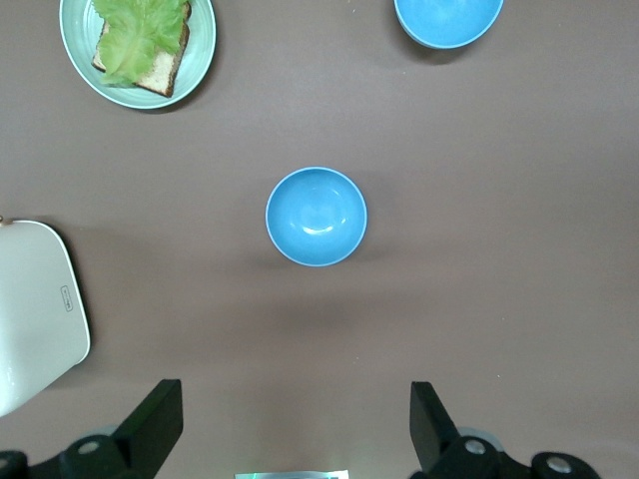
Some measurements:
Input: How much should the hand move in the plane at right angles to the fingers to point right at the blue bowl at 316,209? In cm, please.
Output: Move 0.0 cm to the right and 7.7 cm up to align with the blue bowl at 316,209.
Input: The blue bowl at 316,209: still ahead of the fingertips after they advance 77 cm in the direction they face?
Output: nope
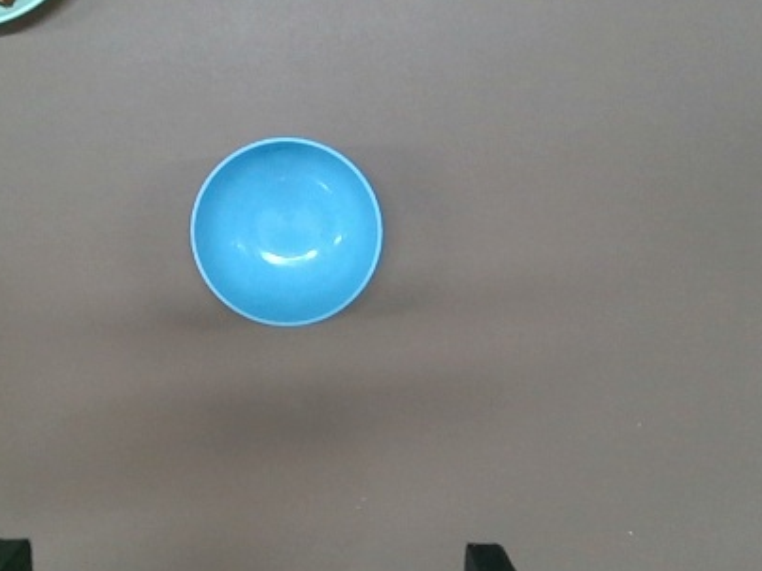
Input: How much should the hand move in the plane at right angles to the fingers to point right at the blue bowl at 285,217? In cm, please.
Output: Move 0.0 cm to the right and 7.7 cm up to align with the blue bowl at 285,217.
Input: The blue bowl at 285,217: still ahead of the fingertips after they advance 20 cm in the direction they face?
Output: yep
